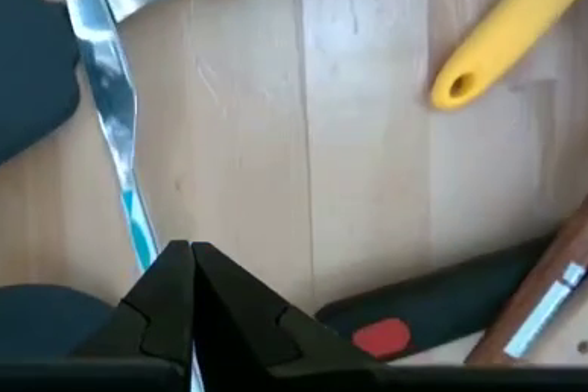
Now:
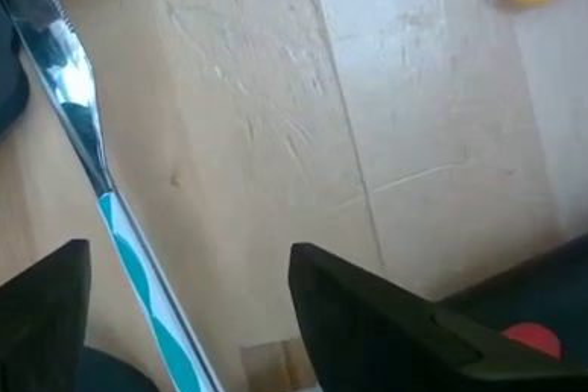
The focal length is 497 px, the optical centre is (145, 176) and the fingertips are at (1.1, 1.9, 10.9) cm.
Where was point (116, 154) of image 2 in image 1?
[140, 162]
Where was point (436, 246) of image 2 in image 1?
[350, 260]
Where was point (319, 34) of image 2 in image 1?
[300, 99]
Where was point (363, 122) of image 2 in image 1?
[318, 167]
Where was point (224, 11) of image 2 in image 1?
[237, 70]
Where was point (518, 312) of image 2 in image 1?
[391, 310]
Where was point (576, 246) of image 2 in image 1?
[436, 274]
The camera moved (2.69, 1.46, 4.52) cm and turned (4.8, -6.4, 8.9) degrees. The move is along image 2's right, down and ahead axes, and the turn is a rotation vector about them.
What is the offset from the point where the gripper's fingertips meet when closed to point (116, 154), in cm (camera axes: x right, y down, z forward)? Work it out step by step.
Match in image 1: (140, 162)
Lens distortion: small
With the camera's turn undone = (140, 162) rotated by (-4.8, 6.4, -8.9) degrees = (197, 200)
Parallax in x = 197 - 116 = 81 px
Pixels from centre = 197 - 145 = 52 px
Depth = (focal length · move right - pixels from centre · move ahead) / parallax = (497 · 2.69 - 52 · 4.52) / 81 = (1336.93 - 235.04) / 81 = 1101.89 / 81 = 13.6 cm
Right of the camera = (x - centre x) · depth / focal length = (116 - 145) · 13.6 / 497 = -0.8 cm
Down from the camera = (y - centre y) · depth / focal length = (154 - 176) · 13.6 / 497 = -0.6 cm
Offset = (right, down, depth) - fingertips = (-0.8, -0.6, 13.6) - (1.1, 1.9, 10.9) = (-1.9, -2.5, 2.7) cm
Between the fingers? no
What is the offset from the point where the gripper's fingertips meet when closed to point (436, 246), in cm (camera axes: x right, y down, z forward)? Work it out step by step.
Match in image 1: (350, 260)
Lens distortion: small
With the camera's turn undone = (350, 260) rotated by (-4.8, 6.4, -8.9) degrees = (437, 270)
Parallax in y = 270 - 246 = 24 px
Pixels from centre = 270 - 176 = 94 px
Depth = (focal length · move down - pixels from centre · move ahead) / parallax = (497 · 1.46 - 94 · 4.52) / 24 = (725.62 - 424.88) / 24 = 300.74 / 24 = 12.5 cm
Right of the camera = (x - centre x) · depth / focal length = (436 - 145) · 12.5 / 497 = 7.3 cm
Down from the camera = (y - centre y) · depth / focal length = (246 - 176) · 12.5 / 497 = 1.8 cm
Offset = (right, down, depth) - fingertips = (7.3, 1.8, 12.5) - (1.1, 1.9, 10.9) = (6.2, -0.1, 1.6) cm
Between the fingers? no
